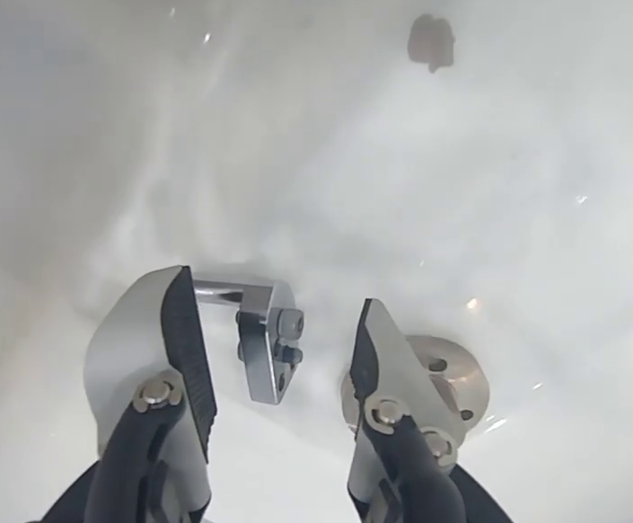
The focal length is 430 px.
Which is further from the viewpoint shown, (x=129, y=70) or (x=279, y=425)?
(x=279, y=425)

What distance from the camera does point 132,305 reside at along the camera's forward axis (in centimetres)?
10.4

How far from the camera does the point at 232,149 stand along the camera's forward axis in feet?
0.416

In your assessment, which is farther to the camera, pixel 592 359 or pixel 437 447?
pixel 592 359

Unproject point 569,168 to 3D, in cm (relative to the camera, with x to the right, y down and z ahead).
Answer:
(7.2, -2.6, 13.5)

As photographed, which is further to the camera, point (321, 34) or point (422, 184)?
point (422, 184)

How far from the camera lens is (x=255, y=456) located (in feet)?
0.640

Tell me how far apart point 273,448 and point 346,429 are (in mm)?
36

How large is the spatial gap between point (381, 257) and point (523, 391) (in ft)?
0.284

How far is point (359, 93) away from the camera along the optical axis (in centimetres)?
12.2

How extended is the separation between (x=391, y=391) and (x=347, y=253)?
0.186ft

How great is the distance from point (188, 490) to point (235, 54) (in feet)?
0.351

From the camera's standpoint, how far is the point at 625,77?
12.4 centimetres

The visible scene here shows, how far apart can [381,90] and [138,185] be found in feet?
0.243

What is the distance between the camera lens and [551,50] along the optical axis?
120mm

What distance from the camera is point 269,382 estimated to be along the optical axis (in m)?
0.133

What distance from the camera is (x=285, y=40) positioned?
11.4cm

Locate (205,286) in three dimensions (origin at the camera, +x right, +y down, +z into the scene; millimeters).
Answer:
(-36, 8, 138)

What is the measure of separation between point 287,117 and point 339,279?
5.5cm

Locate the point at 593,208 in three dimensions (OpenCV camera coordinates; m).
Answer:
(0.083, -0.016, 0.141)

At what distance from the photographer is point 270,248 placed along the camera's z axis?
142 millimetres

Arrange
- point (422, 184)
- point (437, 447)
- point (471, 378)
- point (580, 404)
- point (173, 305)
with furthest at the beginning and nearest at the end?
point (580, 404)
point (471, 378)
point (422, 184)
point (173, 305)
point (437, 447)

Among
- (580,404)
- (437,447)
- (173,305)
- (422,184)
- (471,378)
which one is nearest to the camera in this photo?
(437,447)
